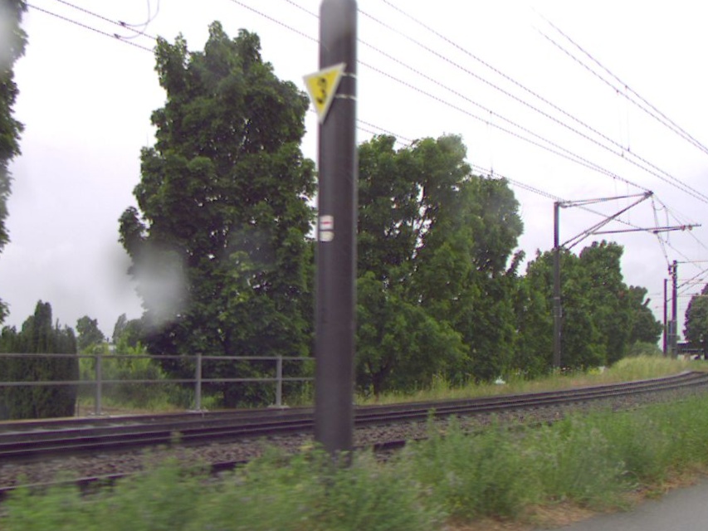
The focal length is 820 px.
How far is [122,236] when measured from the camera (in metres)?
20.9

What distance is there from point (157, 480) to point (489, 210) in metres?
31.4

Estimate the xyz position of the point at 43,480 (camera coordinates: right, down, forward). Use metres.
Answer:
(-2.90, 1.94, 7.27)

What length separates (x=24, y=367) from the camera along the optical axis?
2648 cm

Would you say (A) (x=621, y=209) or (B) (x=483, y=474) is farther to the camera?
(A) (x=621, y=209)

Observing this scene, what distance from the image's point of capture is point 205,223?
21499 millimetres

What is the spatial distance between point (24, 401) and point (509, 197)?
76.6 ft

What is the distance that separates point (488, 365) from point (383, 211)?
1144cm

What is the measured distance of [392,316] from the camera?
27291mm

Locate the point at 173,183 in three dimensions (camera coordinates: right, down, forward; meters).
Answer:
(-4.42, -1.96, 20.17)

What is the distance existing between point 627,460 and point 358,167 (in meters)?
4.18

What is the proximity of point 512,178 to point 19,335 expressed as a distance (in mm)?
23253

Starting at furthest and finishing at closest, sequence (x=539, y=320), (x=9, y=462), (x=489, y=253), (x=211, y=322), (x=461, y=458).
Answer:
(x=539, y=320)
(x=489, y=253)
(x=211, y=322)
(x=9, y=462)
(x=461, y=458)

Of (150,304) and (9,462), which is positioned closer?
(9,462)

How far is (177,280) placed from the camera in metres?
19.8

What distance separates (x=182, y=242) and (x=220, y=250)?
1.04 metres

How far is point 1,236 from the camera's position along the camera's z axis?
14608 millimetres

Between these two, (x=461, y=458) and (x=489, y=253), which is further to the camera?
(x=489, y=253)

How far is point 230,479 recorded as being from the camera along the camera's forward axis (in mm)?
8618

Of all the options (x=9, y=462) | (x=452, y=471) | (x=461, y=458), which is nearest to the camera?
(x=452, y=471)

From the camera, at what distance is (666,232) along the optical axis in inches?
1462

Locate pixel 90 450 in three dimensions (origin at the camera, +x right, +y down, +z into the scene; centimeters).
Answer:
(-320, 216, 958)

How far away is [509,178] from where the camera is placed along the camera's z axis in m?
39.9
